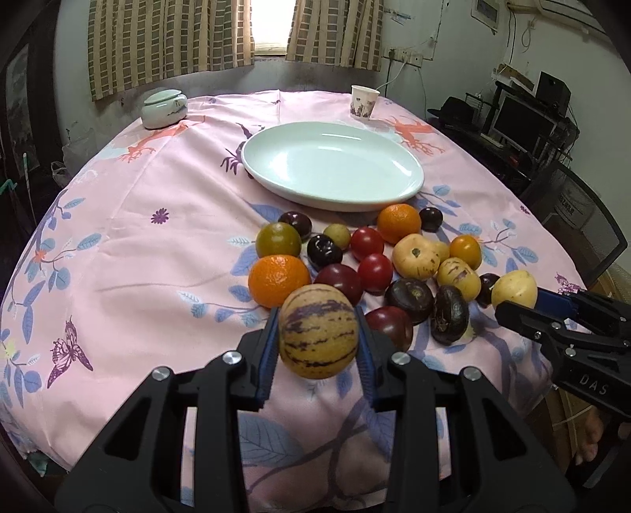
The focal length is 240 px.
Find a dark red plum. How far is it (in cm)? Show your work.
Position in the image: (338, 279)
Opposite edges: (322, 269), (363, 292)
Apparent size = sqrt((363 - 322)^2 + (292 - 269)^2) = 47 px
Real size ≈ 3.4 cm
Depth = focal length * real size / apparent size = 240 * 3.4 / 47 = 17.4 cm
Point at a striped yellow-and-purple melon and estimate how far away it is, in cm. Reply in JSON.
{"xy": [319, 331], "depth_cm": 8.7}
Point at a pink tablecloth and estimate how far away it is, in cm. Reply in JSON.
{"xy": [130, 252], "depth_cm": 20.5}
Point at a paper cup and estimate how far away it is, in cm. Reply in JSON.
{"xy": [363, 102], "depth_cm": 50.5}
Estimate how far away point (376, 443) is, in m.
0.108
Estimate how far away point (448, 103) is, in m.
1.041
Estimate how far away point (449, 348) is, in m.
0.155
